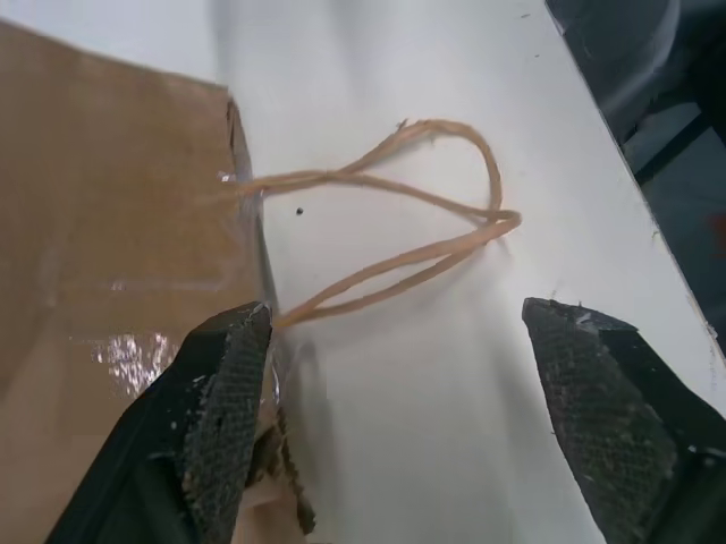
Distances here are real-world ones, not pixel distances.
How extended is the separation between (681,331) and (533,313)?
69mm

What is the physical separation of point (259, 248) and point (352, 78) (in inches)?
3.27

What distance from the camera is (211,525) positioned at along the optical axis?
67 millimetres

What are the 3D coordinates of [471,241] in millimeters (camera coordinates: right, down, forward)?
(35, -11, 149)

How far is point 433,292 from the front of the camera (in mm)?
148

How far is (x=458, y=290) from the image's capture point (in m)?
0.146

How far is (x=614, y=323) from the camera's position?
78 millimetres

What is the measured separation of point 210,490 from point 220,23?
218mm

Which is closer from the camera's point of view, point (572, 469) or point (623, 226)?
point (572, 469)

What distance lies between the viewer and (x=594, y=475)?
7.5 cm

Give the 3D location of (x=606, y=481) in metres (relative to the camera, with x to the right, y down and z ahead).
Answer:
(0.039, 0.033, 0.072)

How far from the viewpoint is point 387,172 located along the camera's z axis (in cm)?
16.5

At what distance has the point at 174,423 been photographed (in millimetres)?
62

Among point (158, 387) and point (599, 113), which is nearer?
point (158, 387)

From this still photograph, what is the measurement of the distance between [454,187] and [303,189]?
0.184 feet

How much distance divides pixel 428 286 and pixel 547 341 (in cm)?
5.9

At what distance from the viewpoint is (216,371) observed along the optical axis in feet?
0.228

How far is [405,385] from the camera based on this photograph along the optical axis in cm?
14.2

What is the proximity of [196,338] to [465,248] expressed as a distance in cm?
9.6

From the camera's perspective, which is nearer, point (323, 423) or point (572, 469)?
point (572, 469)

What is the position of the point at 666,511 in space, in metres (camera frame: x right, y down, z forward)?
(0.041, 0.032, 0.060)
